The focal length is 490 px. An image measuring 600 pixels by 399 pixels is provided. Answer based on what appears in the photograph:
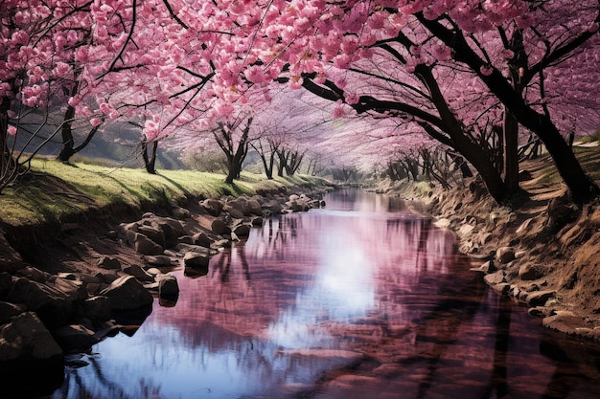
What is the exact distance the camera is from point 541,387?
5.26m

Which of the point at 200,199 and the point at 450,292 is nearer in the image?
the point at 450,292

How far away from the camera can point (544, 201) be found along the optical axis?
41.4 ft

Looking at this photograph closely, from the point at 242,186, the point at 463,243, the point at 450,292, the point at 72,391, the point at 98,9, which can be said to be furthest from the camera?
the point at 242,186

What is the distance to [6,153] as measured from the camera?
927cm

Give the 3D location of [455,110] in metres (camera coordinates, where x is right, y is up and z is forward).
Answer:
(4.23, 2.42, 13.33)

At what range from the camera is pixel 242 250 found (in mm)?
13539

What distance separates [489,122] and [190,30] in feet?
45.0

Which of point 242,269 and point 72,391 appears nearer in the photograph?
point 72,391

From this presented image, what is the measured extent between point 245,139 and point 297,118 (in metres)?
8.01

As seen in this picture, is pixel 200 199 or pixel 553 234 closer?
pixel 553 234

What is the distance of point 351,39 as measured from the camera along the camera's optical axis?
5625 millimetres

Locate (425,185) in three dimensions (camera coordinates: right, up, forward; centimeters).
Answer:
(984, 113, 3862)

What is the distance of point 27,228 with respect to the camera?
8.28 meters

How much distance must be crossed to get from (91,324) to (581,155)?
21.3 meters

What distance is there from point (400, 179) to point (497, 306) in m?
46.6

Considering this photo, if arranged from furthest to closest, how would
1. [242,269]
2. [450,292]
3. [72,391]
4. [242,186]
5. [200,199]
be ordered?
[242,186], [200,199], [242,269], [450,292], [72,391]

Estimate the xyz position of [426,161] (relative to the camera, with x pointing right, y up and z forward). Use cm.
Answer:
(747, 226, 2889)

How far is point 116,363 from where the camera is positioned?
5680mm

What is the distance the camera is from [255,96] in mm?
13180

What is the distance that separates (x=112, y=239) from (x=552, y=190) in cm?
1162

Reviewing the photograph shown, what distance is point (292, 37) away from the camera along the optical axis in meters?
5.16

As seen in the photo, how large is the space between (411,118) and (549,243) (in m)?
5.00
